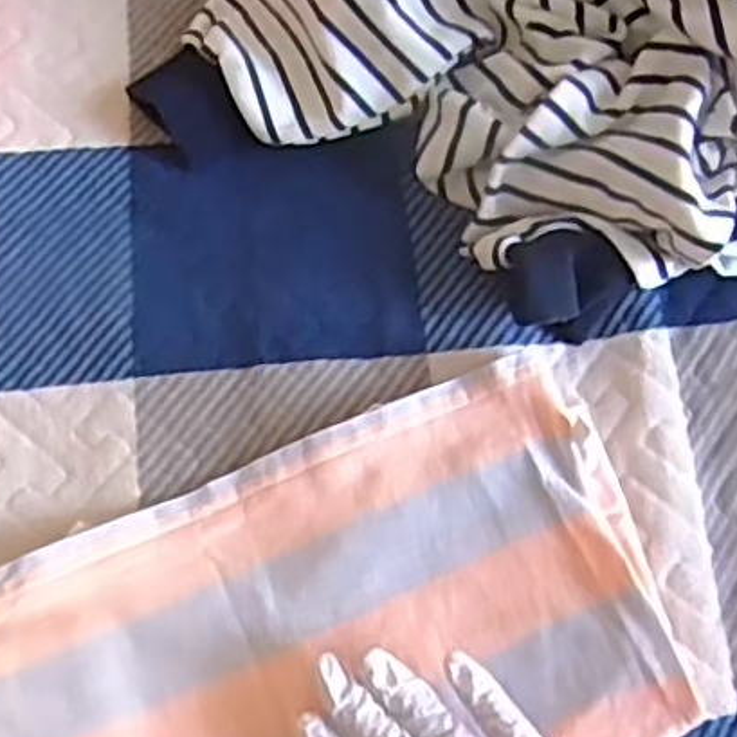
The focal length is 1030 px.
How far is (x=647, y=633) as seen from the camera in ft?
1.56

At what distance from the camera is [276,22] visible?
59.9 centimetres

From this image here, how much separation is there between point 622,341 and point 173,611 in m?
0.27

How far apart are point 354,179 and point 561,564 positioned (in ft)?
0.80

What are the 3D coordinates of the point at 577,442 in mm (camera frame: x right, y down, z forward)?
(105, 36, 509)

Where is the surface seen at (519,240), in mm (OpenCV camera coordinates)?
(80, -68, 534)

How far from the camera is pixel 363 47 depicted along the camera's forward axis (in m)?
0.56

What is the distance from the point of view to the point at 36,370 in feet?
1.83

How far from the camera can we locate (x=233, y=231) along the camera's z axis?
0.57 metres

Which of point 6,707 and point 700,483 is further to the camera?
point 700,483

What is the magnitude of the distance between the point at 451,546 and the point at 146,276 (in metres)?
0.22

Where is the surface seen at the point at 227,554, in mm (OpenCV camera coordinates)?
(-67, 89, 515)

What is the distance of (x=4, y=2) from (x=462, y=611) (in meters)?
0.46

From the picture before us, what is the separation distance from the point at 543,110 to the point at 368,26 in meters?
0.11

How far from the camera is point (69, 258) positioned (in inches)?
22.73

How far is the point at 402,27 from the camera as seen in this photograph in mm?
550

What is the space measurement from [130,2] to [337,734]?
448mm

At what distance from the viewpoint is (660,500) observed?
1.693ft

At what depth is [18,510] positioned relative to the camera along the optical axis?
53.0cm
